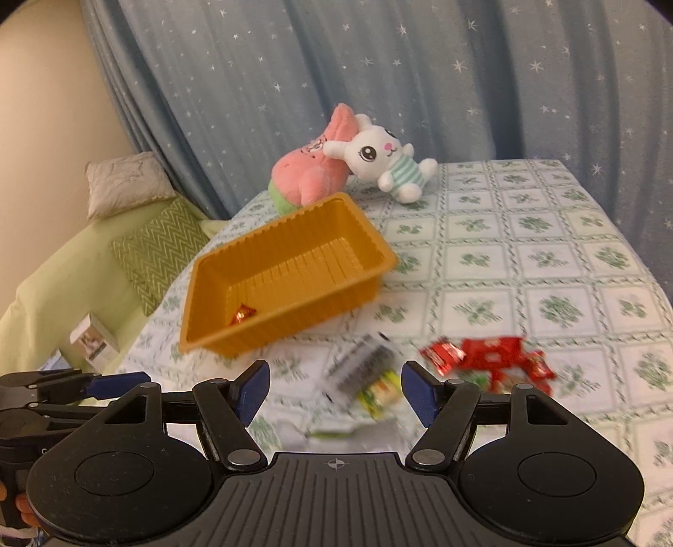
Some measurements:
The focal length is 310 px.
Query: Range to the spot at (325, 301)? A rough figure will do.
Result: About 0.35 metres.
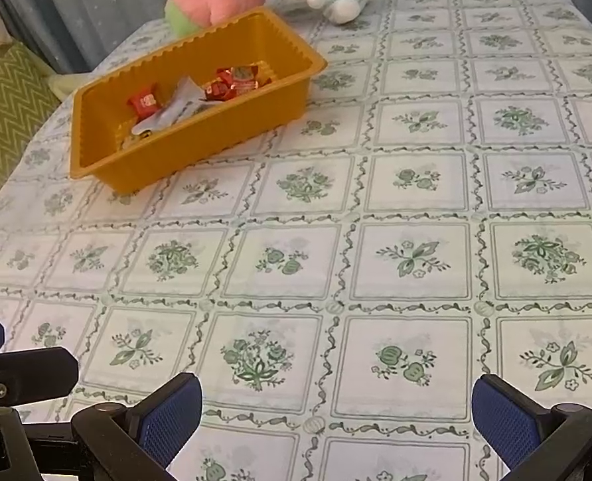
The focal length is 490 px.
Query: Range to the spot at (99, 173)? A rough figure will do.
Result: About 0.46 metres.
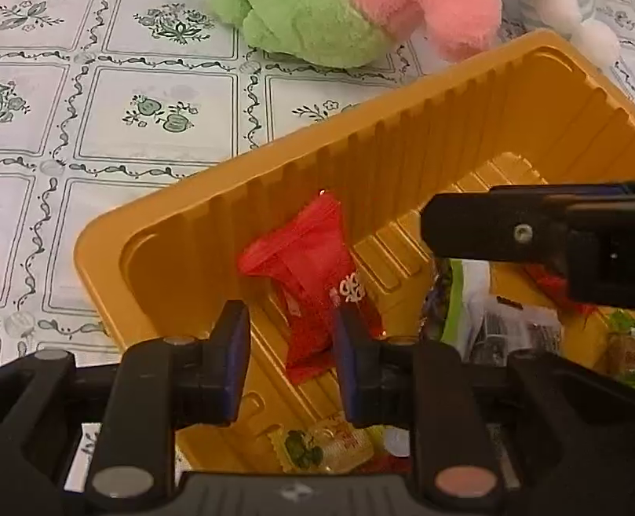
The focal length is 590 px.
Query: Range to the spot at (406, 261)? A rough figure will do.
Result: About 0.28 metres.
